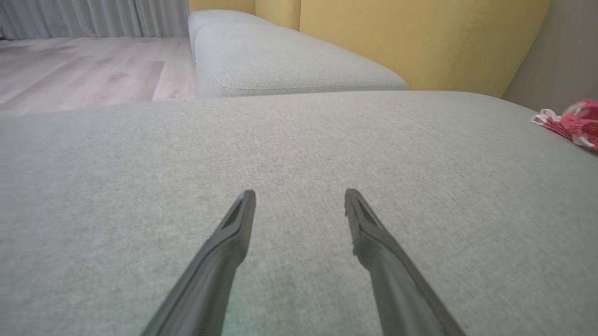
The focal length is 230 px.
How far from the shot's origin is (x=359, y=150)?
0.21 meters

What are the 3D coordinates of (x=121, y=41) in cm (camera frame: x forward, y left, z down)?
(240.5, 196.0, -152.2)

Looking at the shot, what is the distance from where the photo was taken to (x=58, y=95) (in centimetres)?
117.8

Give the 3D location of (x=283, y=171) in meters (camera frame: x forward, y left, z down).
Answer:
(0.173, 0.012, -0.005)

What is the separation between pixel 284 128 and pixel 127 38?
11.323ft

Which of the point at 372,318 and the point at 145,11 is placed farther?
the point at 145,11

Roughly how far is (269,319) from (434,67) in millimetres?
755

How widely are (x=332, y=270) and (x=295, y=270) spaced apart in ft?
0.06

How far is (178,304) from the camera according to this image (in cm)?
5.6

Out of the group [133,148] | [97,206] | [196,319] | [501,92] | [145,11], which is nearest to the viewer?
[196,319]

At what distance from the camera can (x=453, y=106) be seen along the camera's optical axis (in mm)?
351

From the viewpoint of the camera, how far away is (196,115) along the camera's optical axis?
0.815 feet

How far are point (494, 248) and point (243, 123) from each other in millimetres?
227

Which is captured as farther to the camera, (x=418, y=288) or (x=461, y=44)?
(x=461, y=44)

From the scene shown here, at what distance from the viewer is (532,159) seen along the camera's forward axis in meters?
0.23

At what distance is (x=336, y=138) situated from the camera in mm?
219

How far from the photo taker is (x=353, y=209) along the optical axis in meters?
0.10

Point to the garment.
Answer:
[573, 123]
